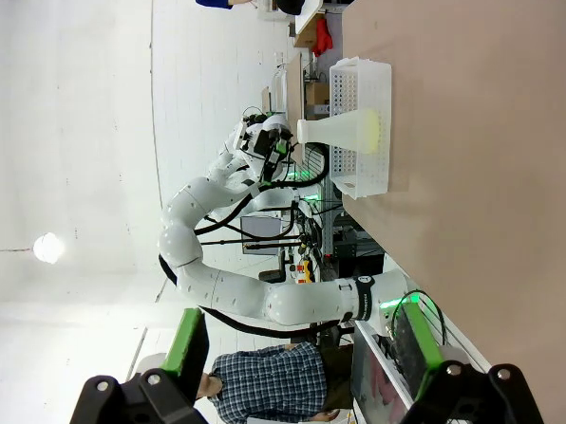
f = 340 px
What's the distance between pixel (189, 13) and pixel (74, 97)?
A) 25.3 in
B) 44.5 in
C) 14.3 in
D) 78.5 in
D
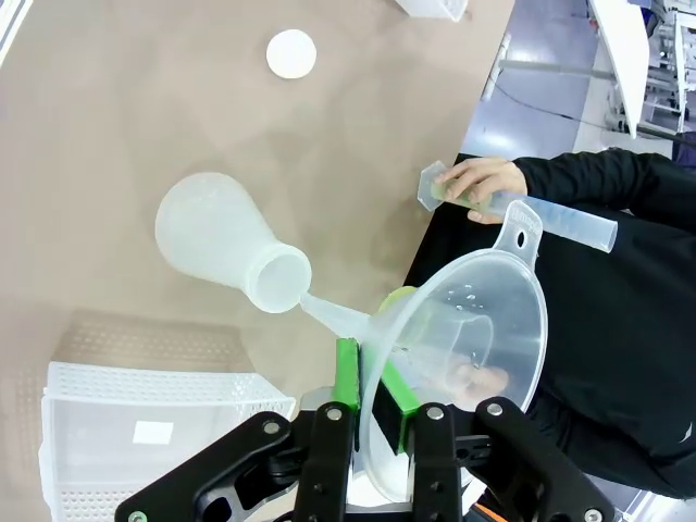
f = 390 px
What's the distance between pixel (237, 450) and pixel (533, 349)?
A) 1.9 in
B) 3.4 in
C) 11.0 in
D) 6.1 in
D
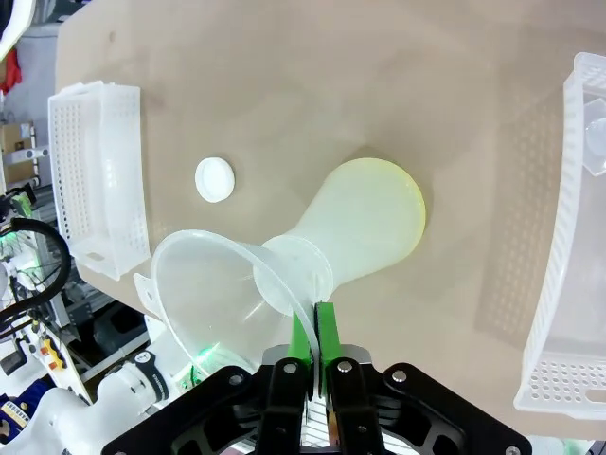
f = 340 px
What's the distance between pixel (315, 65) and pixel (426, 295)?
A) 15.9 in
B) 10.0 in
B
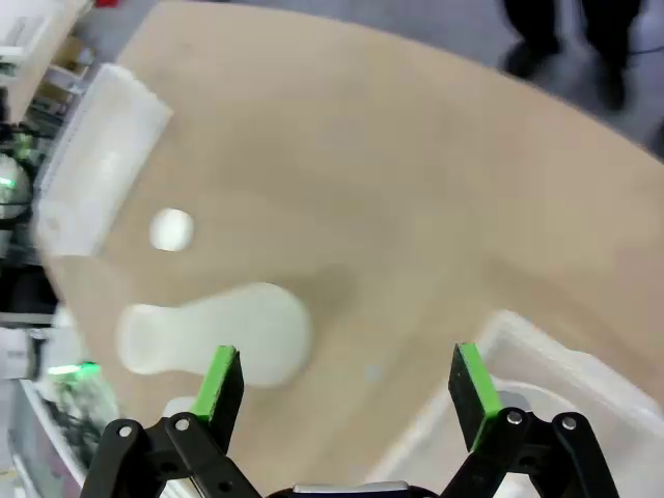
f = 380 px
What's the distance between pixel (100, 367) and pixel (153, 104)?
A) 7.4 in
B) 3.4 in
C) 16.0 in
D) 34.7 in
C
